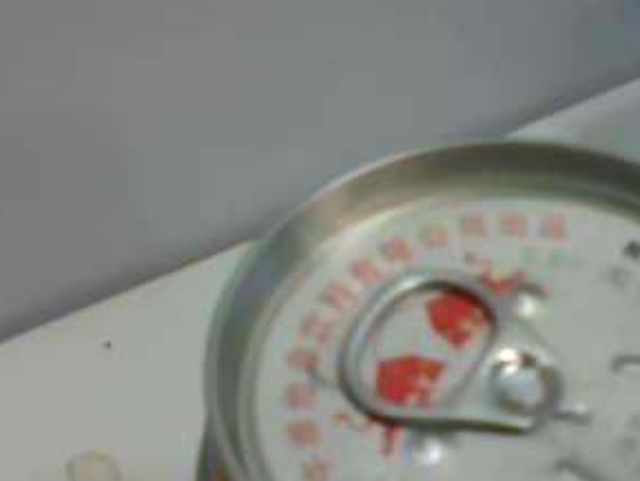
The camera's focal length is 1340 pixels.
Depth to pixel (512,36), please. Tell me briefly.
Roughly 37.0 centimeters.
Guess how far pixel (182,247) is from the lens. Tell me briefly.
35.7 centimeters, roughly.
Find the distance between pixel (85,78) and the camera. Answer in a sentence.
I'd say 30.9 centimeters.
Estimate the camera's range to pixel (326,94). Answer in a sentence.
The depth is 34.8 centimeters.
